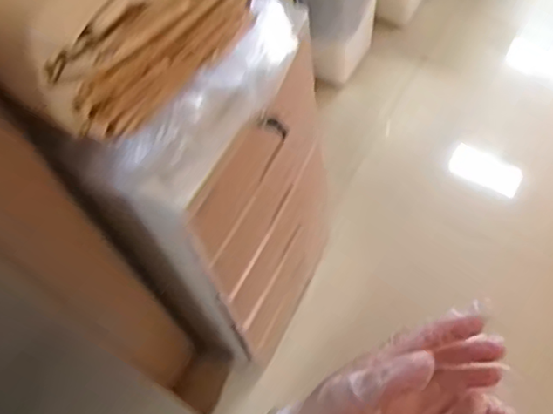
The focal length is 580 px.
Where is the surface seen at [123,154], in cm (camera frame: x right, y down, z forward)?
(-18.8, -7.0, 77.7)

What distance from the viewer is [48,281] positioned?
3.336ft

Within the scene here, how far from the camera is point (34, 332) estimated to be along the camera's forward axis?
3.465 ft

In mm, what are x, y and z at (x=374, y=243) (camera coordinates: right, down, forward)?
(297, 105, 1741)

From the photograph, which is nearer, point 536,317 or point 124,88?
point 124,88

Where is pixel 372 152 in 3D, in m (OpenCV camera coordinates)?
(0.314, -0.178, 1.849)

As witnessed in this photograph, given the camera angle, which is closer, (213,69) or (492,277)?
(213,69)

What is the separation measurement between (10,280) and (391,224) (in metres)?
1.092

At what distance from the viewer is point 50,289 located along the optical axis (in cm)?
102.8

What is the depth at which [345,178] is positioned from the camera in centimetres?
180.1

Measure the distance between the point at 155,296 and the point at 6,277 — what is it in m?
0.282

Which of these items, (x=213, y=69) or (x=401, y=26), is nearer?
(x=213, y=69)

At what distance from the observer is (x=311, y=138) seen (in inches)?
46.63

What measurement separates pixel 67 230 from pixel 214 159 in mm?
296

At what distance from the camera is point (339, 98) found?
1.898m

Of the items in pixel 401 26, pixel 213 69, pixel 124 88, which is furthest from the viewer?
pixel 401 26

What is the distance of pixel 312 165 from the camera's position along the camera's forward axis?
1.246m

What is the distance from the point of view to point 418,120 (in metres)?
1.888

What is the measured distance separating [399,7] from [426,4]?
1.308 ft

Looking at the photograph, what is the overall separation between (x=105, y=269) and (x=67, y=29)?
578 mm

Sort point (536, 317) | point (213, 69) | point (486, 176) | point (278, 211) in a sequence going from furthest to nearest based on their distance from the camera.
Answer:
1. point (486, 176)
2. point (536, 317)
3. point (278, 211)
4. point (213, 69)

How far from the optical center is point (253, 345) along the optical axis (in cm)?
138.4

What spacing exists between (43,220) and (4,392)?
1.052 ft
